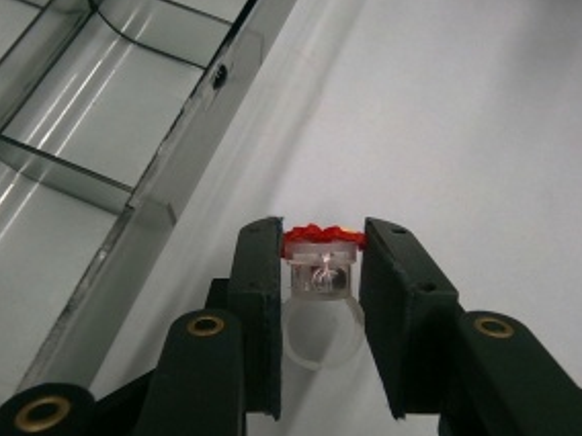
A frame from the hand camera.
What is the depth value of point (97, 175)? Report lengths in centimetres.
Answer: The camera is 11.1 centimetres from point (97, 175).
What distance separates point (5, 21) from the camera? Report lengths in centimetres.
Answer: It's about 15.4 centimetres away.
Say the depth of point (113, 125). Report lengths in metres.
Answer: Roughly 0.143 metres from the viewpoint.
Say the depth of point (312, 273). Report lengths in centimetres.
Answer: 8.6 centimetres.
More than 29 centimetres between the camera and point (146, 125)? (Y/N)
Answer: N
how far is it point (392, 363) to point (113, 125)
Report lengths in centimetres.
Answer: Roughly 11.4 centimetres in a straight line.
